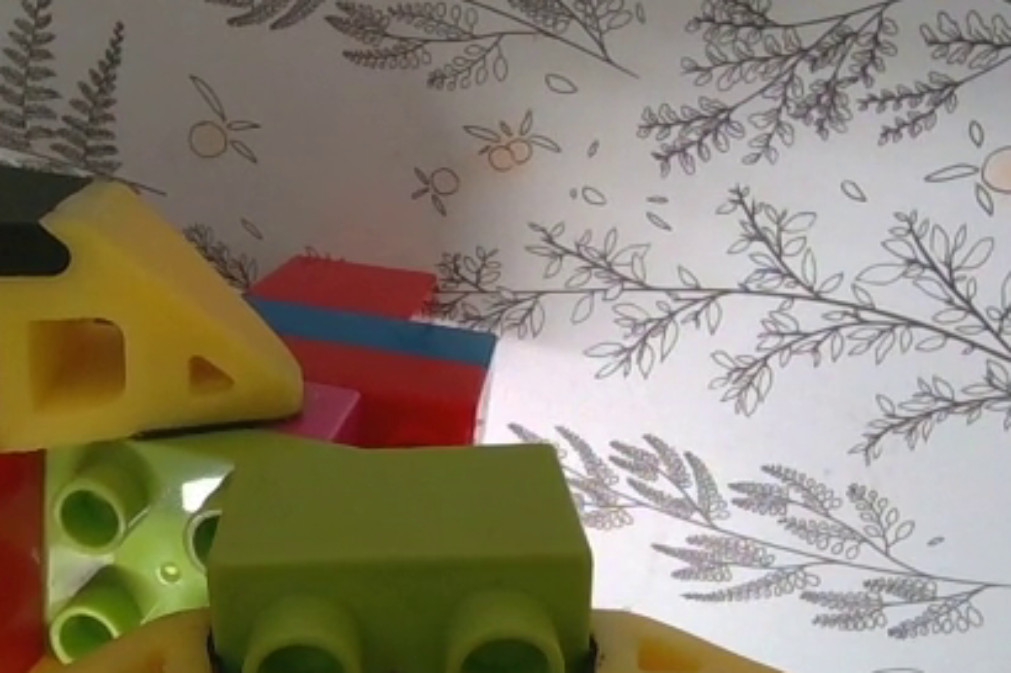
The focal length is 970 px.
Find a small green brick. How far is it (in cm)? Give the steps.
Location: (400, 590)
Edge pixels: (219, 655), (588, 641)
Size in pixels = √((588 − 219)² + (655 − 641)²) = 369 px
Actual size ≈ 3.1 cm
Distance = focal length × actual size / size in pixels = 970 × 3.1 / 369 = 8.1 cm
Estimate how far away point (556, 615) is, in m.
0.079
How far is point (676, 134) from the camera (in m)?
0.192
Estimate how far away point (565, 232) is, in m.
0.201
